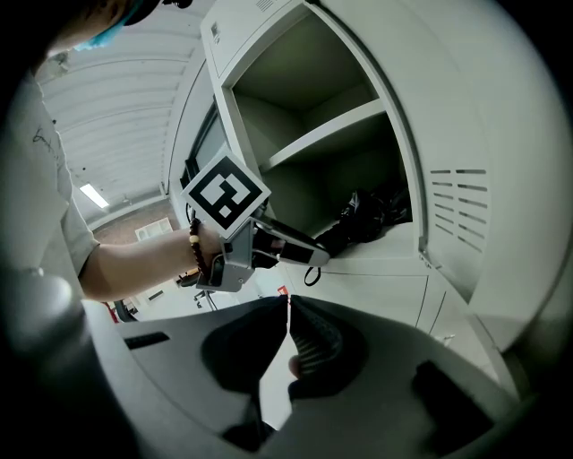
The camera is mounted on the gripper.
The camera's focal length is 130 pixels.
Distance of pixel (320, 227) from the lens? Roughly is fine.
16 inches
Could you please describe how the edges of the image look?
The corners are dark, and the view is curved as if seen through a wide-angle lens.
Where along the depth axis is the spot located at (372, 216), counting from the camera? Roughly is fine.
9 inches
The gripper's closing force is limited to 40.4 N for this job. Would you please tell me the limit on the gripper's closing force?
40.4 N
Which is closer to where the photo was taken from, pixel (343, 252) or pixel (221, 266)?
Pixel (221, 266)
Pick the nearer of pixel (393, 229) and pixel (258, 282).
Pixel (393, 229)
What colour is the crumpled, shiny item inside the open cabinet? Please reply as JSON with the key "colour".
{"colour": "black"}
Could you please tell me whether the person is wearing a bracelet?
Yes, they are.
